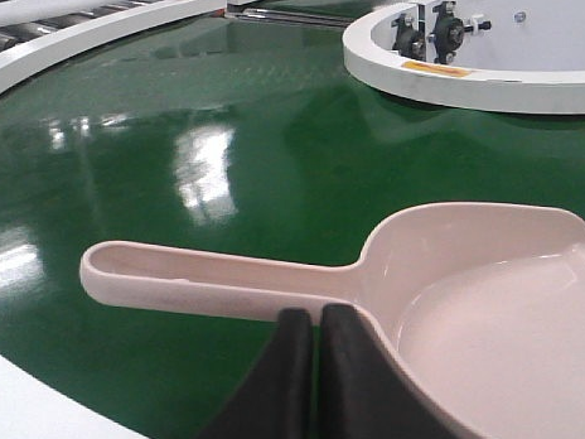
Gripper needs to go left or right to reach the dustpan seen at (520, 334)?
right
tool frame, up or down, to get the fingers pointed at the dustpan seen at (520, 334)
down
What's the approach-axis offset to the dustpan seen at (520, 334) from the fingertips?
0.182 metres
